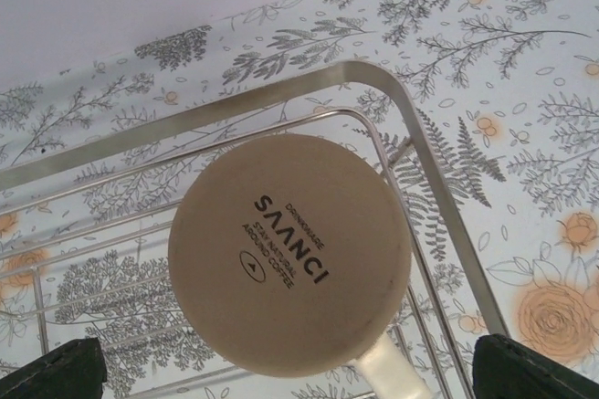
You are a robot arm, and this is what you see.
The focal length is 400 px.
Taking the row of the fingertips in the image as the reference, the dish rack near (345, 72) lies above it.
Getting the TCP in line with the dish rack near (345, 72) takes 2.2 centimeters to the right and 5.8 centimeters up.
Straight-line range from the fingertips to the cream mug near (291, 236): 5.3 centimeters.
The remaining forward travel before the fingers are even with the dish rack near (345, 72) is 8.4 centimeters.
